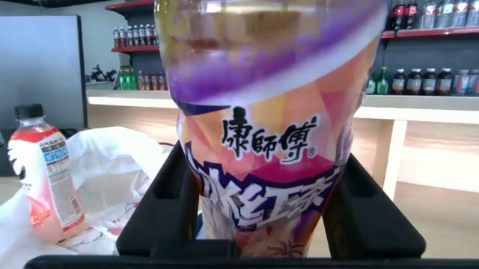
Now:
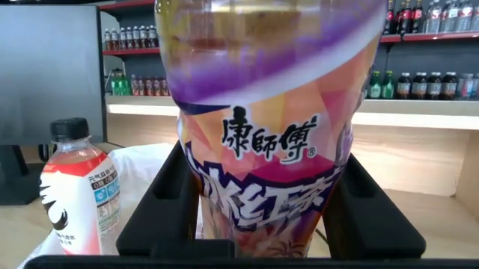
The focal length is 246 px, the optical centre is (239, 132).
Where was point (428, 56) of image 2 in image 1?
[424, 52]
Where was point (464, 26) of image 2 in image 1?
[459, 22]
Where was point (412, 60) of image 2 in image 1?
[407, 57]
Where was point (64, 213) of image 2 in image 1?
[23, 167]
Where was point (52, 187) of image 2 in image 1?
[14, 150]
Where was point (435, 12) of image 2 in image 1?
[429, 8]
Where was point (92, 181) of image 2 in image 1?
[42, 146]
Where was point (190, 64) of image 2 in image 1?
on the gripper
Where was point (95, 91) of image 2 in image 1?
[79, 85]
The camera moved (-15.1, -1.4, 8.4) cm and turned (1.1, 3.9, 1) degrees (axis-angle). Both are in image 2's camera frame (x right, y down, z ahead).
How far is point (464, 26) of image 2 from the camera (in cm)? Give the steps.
Match in image 1: (459, 22)
Lens distortion: small
Without the rotation = (459, 22) rotated by (-1.1, -3.9, -1) degrees = (427, 30)
Parallax in x = 427 - 464 = -37 px
Pixels from centre = 427 - 239 = 188 px
Depth = (focal length · move right - pixels from centre · move ahead) / parallax = (246 · (-15.1) - 188 · 8.4) / (-37) = (-3714.6 - 1579.2) / (-37) = -5293.8 / (-37) = 143.1 cm
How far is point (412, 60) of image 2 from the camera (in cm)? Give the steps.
Match in image 1: (407, 57)
Lens distortion: small
Without the rotation = (407, 57) rotated by (-1.1, -3.9, -1) degrees = (381, 63)
Parallax in x = 381 - 412 = -31 px
Pixels from centre = 381 - 239 = 142 px
Depth = (focal length · move right - pixels from centre · move ahead) / parallax = (246 · (-15.1) - 142 · 8.4) / (-31) = (-3714.6 - 1192.8) / (-31) = -4907.4 / (-31) = 158.3 cm
